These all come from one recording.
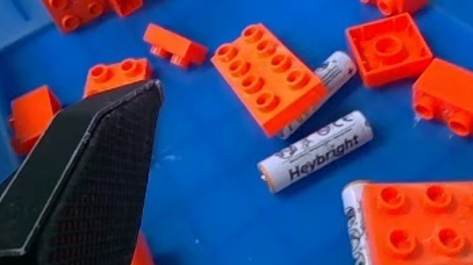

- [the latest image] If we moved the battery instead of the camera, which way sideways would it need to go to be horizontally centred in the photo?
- Left
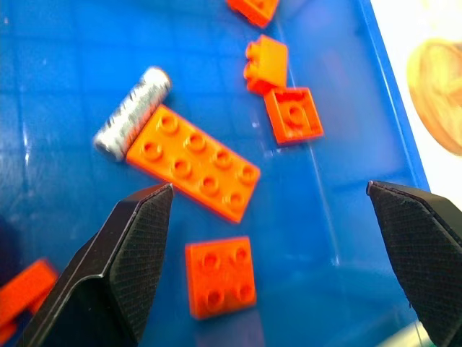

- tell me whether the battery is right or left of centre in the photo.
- Left
